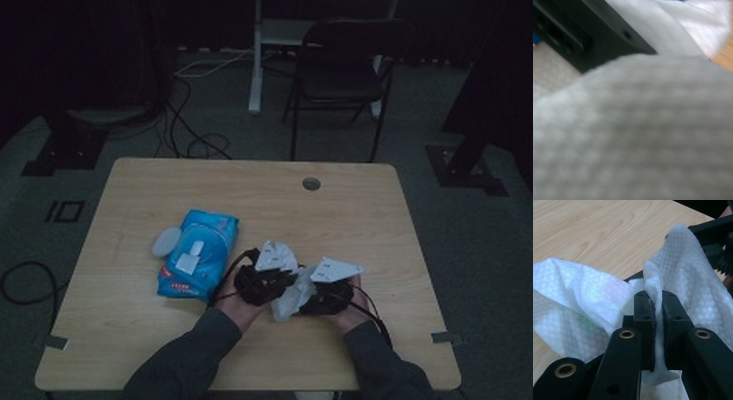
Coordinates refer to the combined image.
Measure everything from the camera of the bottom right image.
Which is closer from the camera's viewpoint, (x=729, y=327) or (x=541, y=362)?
(x=729, y=327)

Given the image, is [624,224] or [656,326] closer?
[656,326]

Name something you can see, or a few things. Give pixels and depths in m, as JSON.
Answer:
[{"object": "white textured wipe", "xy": [573, 296], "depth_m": 0.126}]

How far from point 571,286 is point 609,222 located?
0.225 meters

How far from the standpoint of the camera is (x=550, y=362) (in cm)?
17.4

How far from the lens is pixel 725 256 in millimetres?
145

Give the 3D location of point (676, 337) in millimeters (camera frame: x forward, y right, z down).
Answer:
(77, 18, 16)

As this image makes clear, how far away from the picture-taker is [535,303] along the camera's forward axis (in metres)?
0.130

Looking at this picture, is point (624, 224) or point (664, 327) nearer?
point (664, 327)

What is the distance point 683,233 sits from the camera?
13.5cm

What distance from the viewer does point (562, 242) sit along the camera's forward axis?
277mm

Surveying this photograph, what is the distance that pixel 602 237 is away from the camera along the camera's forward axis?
0.291 metres

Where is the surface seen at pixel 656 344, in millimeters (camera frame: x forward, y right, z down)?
(88, 12, 22)

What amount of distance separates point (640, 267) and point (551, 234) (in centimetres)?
15.2

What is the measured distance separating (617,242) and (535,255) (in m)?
0.121

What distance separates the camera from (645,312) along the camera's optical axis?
86 millimetres

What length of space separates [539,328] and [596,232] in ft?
0.686

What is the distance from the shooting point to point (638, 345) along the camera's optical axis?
66 mm
